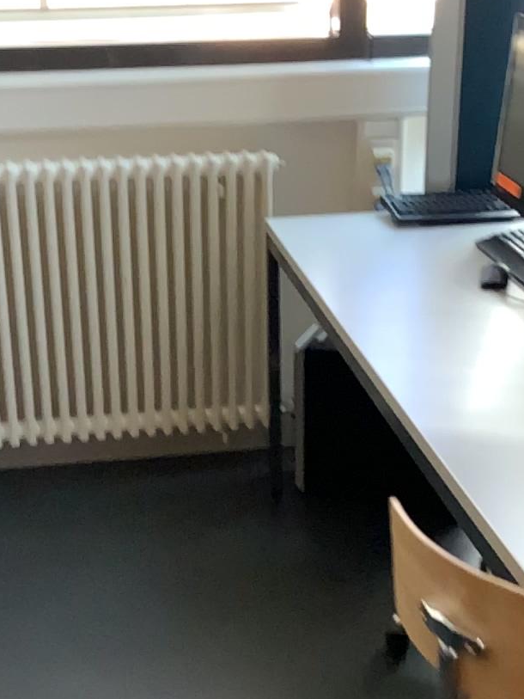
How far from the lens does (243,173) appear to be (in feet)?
11.7

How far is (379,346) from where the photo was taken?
2443mm

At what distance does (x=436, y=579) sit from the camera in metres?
1.64

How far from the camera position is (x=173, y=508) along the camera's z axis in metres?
3.49

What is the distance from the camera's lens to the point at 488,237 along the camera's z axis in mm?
3059

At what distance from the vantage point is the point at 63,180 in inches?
137

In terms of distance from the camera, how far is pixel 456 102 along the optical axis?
3.35 m

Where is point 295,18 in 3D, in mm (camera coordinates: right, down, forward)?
(86, -865, 3675)

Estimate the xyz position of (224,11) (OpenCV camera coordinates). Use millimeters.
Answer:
(-100, -881, 3669)

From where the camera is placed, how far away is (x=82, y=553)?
3250mm

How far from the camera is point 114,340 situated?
12.0 ft
